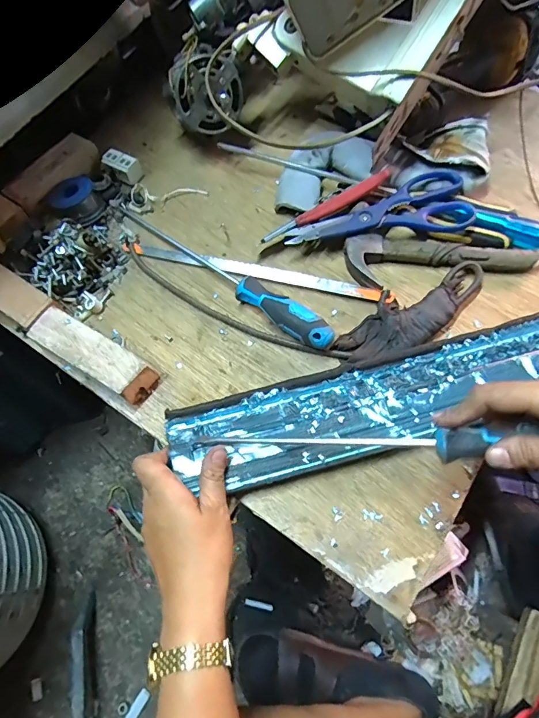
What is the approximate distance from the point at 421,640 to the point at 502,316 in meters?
0.47

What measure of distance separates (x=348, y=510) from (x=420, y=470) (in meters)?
0.07

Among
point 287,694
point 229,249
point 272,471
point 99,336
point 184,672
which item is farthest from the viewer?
point 287,694

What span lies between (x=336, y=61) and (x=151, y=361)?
1.214 ft

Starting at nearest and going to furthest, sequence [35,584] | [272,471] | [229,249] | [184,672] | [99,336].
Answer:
[184,672]
[272,471]
[99,336]
[229,249]
[35,584]

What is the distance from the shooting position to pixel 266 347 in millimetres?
429

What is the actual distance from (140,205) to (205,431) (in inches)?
11.72

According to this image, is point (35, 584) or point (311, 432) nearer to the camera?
point (311, 432)

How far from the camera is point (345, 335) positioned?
430 millimetres

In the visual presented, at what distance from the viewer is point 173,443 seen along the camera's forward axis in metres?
0.37

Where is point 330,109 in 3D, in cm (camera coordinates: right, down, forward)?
(7.8, -31.8, 53.0)

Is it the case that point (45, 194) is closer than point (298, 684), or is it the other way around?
point (45, 194)

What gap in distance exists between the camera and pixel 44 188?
1.575ft

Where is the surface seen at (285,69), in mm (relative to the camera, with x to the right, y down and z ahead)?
(18, -324, 467)

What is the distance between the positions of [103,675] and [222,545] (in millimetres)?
480

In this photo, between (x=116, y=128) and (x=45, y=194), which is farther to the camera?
(x=116, y=128)

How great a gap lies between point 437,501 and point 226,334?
0.25 m

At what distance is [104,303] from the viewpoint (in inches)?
17.81

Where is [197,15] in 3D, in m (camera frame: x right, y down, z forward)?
(-0.080, -0.382, 0.463)

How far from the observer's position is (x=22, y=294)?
42.1 cm

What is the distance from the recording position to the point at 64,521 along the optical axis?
692 mm

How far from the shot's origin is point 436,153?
0.48 meters

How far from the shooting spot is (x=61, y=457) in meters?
0.73
